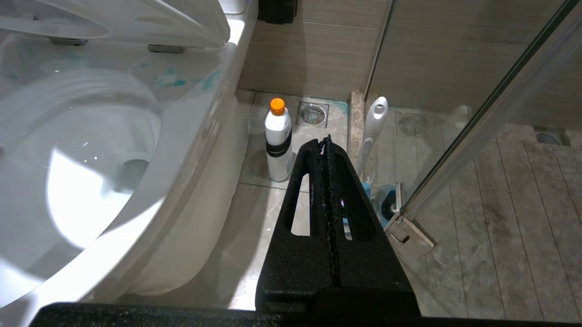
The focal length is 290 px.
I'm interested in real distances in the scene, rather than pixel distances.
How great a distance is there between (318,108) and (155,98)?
623mm

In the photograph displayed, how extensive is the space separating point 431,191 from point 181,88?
1.311ft

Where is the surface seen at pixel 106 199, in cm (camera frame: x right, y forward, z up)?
(-36.7, 56.6, -6.7)

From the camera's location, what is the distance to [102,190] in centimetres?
57.1

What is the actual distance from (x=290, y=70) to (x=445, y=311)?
30.88 inches

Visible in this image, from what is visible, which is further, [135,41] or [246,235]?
[246,235]

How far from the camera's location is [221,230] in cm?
77.5

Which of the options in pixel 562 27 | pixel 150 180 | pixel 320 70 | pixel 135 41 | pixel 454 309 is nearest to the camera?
pixel 562 27

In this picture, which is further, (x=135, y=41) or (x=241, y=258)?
(x=241, y=258)

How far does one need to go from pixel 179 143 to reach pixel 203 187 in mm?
189

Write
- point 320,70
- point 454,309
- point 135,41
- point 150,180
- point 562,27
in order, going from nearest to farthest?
point 562,27 → point 150,180 → point 135,41 → point 454,309 → point 320,70

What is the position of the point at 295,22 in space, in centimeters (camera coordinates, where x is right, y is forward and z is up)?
(0.6, 79.6, 39.3)

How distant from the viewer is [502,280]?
27.65 inches

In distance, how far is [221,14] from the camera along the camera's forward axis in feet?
1.48

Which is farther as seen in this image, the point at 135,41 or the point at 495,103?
the point at 135,41

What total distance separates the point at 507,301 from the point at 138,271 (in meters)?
0.79

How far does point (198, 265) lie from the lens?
0.70 metres

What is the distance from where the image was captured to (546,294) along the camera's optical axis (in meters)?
0.69

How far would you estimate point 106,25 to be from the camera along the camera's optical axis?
455 millimetres

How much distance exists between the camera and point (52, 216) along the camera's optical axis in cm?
50.1

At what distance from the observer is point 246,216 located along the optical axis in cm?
79.6

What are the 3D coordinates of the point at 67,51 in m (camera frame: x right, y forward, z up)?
(-0.397, 0.503, 0.200)

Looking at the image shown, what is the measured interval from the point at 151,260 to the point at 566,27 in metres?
0.50
